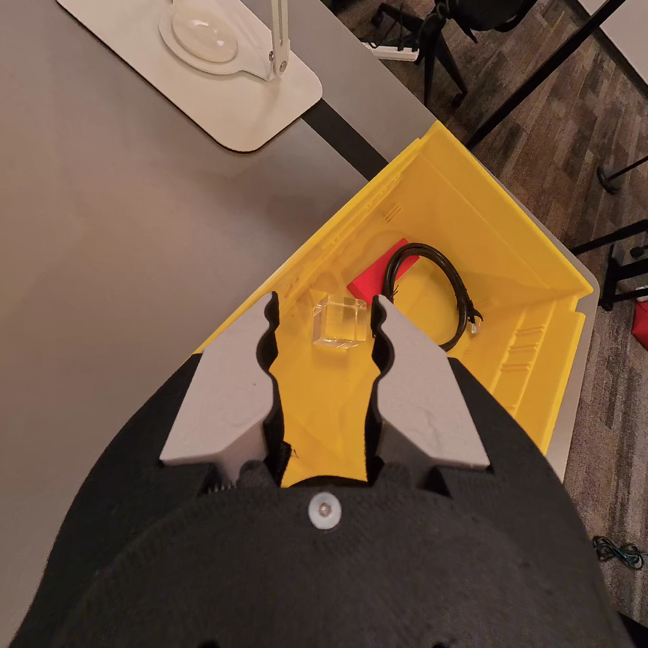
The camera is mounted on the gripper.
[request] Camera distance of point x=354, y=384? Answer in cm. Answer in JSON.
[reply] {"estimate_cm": 25.9}
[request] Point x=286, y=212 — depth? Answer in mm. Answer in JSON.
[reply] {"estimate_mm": 280}
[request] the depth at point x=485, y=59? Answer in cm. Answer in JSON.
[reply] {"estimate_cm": 188.0}
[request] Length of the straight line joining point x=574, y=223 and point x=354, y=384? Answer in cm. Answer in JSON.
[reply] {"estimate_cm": 236.9}
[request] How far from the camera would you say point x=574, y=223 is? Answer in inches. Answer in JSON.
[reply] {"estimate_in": 71.2}
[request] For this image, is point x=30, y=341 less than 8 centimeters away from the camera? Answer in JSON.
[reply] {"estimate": false}
